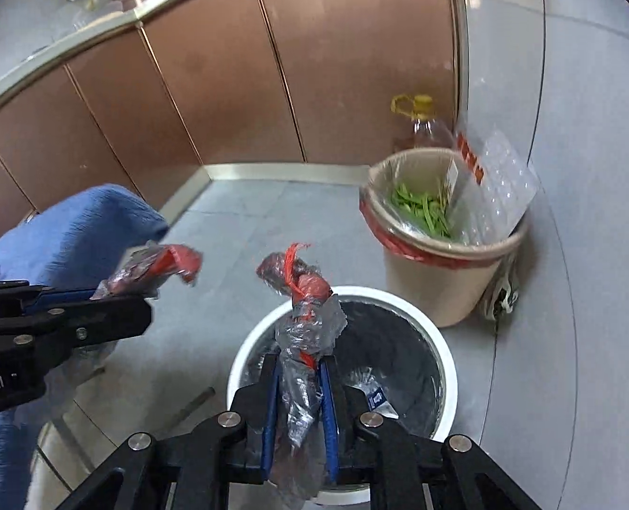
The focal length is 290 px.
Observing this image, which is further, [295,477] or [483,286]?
[483,286]

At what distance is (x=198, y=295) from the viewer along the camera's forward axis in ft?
2.429

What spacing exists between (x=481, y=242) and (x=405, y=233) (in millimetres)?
160

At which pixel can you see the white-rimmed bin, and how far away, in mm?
(404, 361), 358 mm

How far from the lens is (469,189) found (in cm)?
42.3

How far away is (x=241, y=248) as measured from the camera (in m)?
0.830

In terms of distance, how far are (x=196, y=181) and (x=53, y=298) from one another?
1.073 metres

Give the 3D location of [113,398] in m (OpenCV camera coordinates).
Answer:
(-0.523, 0.359, 0.555)

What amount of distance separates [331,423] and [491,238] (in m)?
0.423

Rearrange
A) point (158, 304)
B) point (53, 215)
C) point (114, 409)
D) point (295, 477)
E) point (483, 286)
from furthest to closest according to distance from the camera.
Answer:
point (158, 304)
point (114, 409)
point (483, 286)
point (53, 215)
point (295, 477)

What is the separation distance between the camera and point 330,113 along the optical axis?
743 mm

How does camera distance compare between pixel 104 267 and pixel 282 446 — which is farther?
pixel 104 267

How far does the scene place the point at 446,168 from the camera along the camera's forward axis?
49.3 centimetres

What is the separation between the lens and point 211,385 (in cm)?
56.0

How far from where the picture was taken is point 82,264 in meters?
0.190

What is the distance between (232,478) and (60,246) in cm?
25.1

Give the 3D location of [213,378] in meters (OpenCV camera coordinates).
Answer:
(-0.221, 0.269, 0.572)

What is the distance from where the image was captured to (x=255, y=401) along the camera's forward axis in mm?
84
